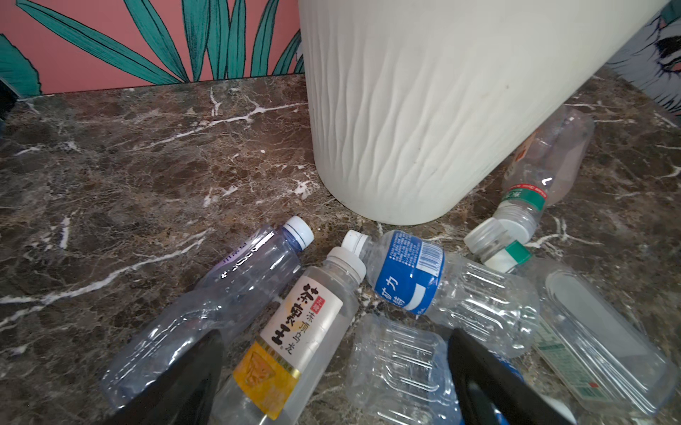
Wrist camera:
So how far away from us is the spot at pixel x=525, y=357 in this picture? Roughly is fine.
228 millimeters
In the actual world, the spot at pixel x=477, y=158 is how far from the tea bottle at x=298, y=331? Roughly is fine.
186 millimeters
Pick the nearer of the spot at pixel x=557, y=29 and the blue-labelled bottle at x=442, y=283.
the spot at pixel x=557, y=29
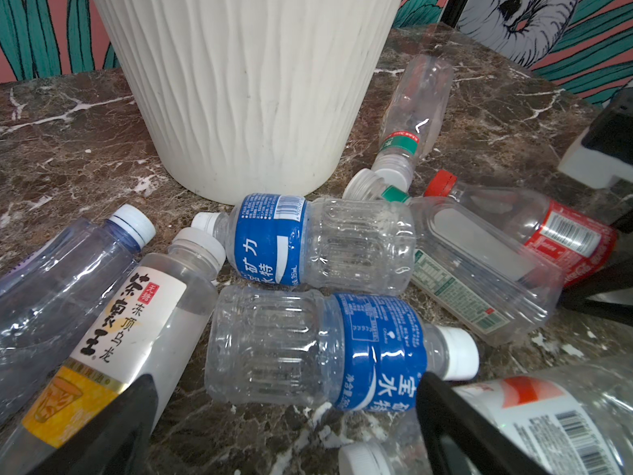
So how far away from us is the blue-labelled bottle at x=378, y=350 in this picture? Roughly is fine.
151 millimeters
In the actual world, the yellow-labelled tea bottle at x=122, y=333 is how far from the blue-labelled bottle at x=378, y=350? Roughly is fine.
135 millimeters
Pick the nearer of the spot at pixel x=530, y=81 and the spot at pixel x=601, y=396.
the spot at pixel x=601, y=396
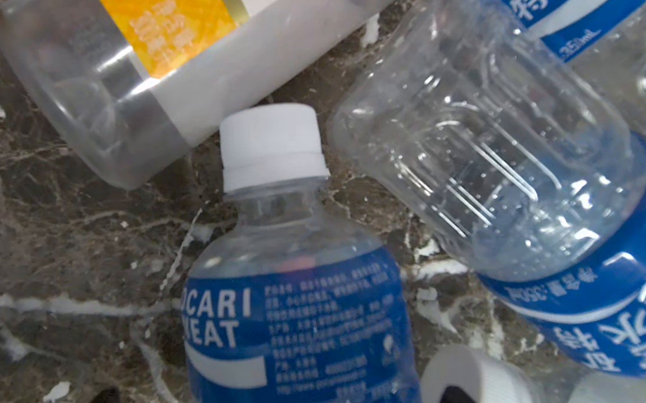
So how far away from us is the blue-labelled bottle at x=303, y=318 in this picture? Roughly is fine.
90 millimeters
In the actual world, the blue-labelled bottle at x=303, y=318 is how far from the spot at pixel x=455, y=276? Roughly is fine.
98 millimeters
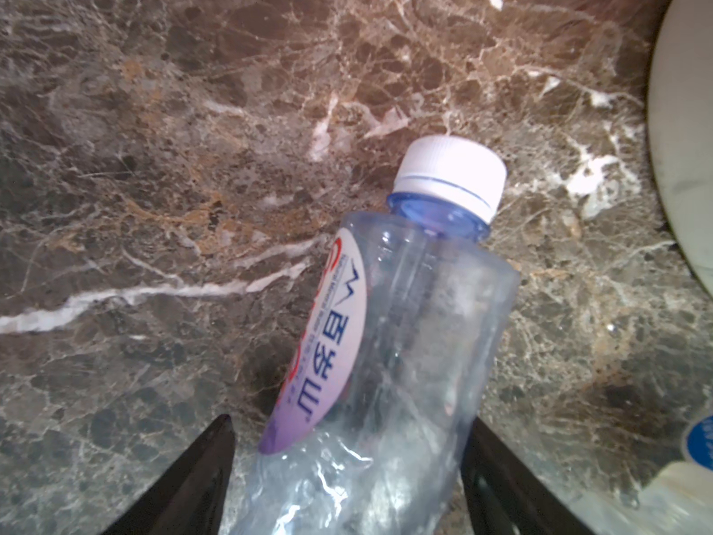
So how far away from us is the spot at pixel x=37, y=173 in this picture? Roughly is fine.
111 millimeters
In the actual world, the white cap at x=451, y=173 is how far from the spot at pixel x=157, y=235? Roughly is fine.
111 millimeters
